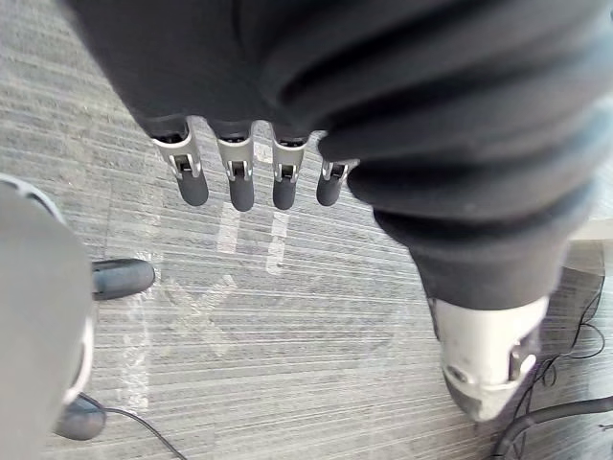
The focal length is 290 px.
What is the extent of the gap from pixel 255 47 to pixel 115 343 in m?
0.641

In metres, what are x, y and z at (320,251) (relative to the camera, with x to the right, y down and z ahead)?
(0.012, 0.032, 0.712)

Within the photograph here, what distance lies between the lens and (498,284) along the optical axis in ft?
0.233

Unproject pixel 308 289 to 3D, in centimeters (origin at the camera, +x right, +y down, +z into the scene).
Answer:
(-1.6, 12.5, 70.3)

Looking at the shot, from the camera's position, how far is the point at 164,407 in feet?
1.877

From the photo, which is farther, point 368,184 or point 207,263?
point 207,263

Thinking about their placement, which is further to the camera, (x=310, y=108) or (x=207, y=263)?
(x=207, y=263)

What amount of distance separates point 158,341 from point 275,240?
0.307 meters

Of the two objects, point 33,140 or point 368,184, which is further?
point 33,140

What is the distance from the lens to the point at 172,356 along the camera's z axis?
577mm

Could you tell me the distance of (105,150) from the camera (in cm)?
51.2

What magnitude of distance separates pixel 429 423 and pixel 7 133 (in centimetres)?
122.0

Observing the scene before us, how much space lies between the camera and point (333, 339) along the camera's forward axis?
0.740 m

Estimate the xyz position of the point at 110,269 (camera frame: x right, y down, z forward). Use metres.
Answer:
(-0.328, 0.050, 0.463)

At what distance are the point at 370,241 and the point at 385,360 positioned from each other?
1.132 feet

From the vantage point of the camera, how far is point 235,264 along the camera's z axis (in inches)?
24.48

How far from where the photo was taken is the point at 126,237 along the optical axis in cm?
53.3

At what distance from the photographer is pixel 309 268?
702 mm

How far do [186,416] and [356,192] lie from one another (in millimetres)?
692

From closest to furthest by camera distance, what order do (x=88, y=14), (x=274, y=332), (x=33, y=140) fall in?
(x=88, y=14), (x=33, y=140), (x=274, y=332)

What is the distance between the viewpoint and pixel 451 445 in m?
0.969

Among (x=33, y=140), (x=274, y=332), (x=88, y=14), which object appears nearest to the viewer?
(x=88, y=14)
